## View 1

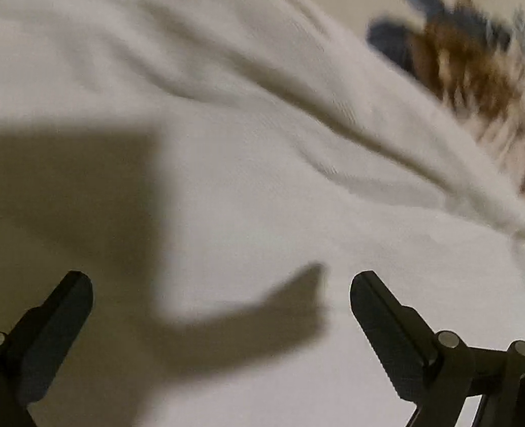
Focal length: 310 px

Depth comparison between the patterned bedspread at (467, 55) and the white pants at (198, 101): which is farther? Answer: the patterned bedspread
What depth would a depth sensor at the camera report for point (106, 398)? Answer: 110 millimeters
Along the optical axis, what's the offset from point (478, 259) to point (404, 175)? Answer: -25 millimeters
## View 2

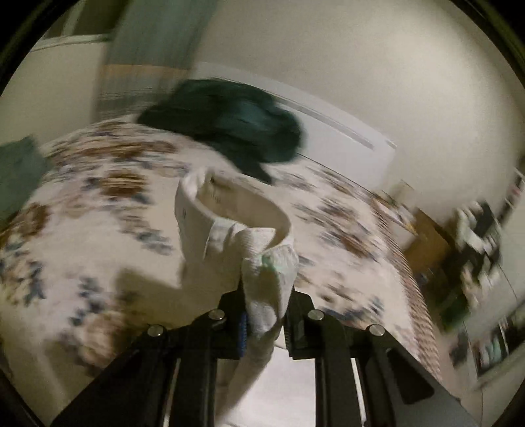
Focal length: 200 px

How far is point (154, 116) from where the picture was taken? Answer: 799 millimeters
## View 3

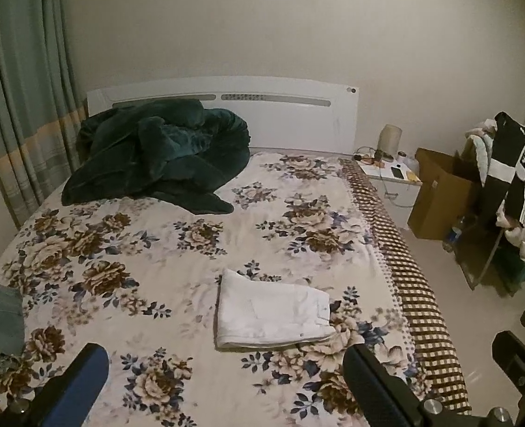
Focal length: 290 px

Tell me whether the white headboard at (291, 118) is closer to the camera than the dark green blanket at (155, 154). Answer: no
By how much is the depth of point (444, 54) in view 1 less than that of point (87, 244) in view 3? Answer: 740 millimeters
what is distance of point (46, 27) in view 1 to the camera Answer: 91 millimeters
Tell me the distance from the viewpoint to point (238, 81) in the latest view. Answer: 1575 millimeters
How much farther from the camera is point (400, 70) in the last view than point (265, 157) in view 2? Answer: 695 millimeters
